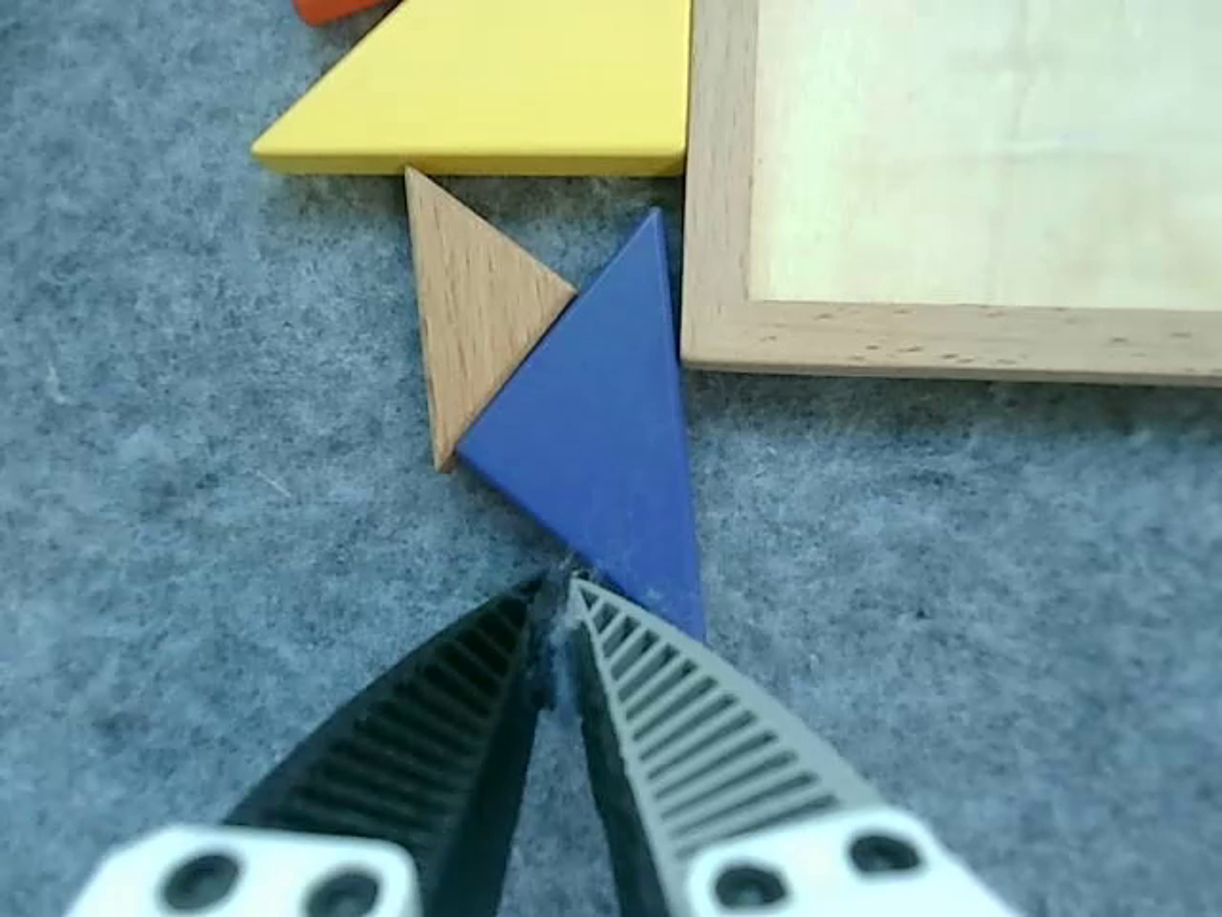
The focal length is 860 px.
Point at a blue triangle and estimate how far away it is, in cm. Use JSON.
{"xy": [579, 438], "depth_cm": 12.7}
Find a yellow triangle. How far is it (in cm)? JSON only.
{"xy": [485, 86], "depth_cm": 13.2}
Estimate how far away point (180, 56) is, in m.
0.15
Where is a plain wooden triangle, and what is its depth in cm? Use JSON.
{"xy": [489, 300], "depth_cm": 13.0}
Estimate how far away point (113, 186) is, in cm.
14.5
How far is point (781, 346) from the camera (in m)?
0.12
